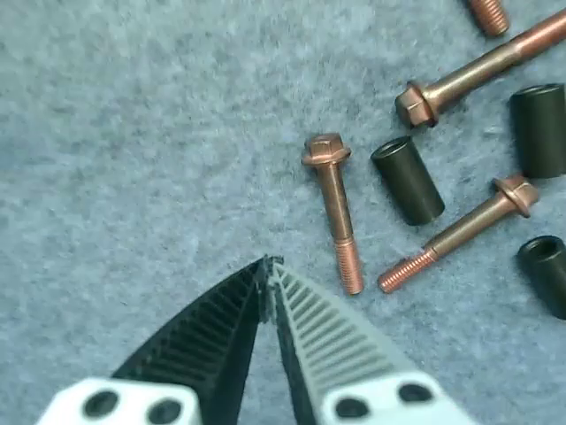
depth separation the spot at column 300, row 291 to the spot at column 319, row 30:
4.5 cm.
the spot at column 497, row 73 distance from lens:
15.4 cm.
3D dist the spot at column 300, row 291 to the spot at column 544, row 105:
11.7 cm.
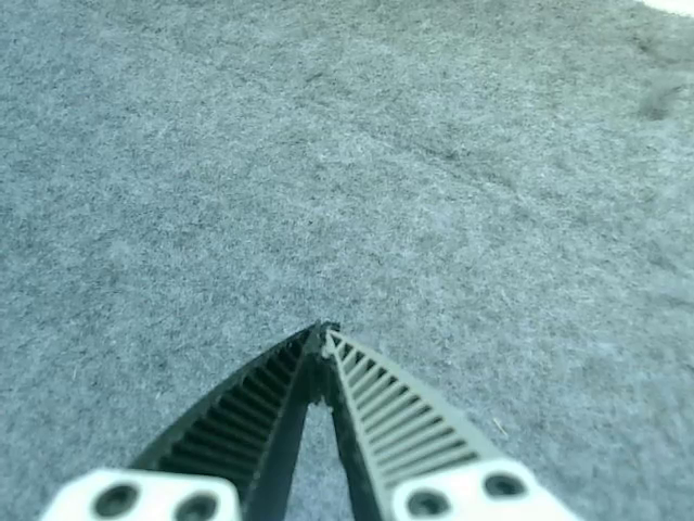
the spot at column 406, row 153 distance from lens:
22.9 cm.
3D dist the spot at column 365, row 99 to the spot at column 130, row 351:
16.1 cm.
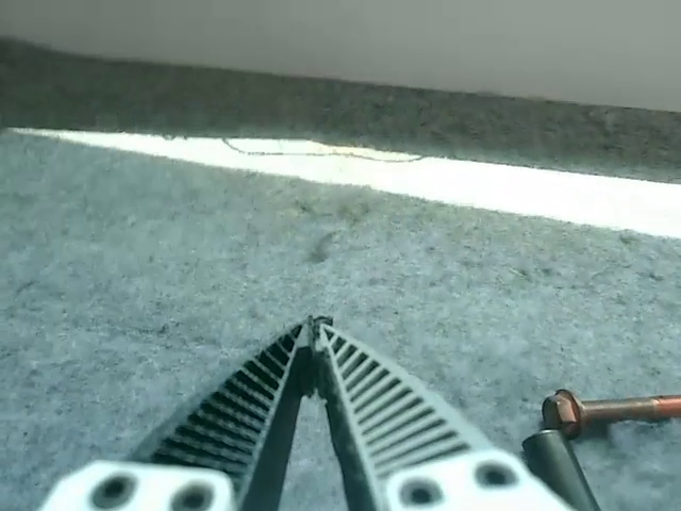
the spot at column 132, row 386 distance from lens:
22.7 cm.
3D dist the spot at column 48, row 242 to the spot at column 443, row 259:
24.2 cm.
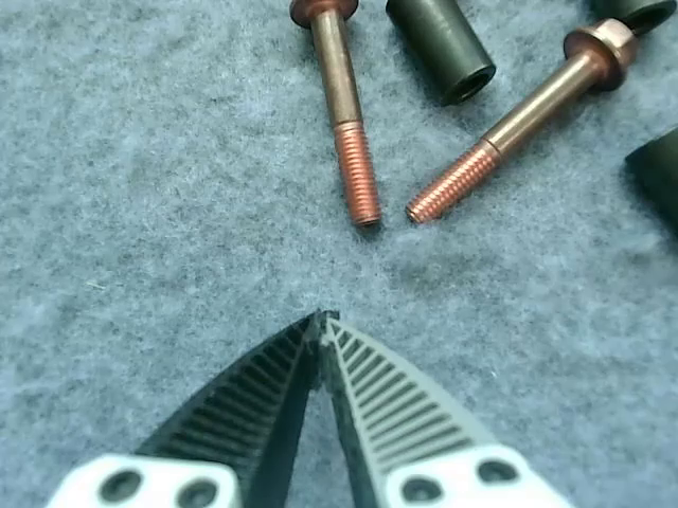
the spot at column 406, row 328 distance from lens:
13.8 cm.
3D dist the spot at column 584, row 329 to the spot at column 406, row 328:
4.9 cm.
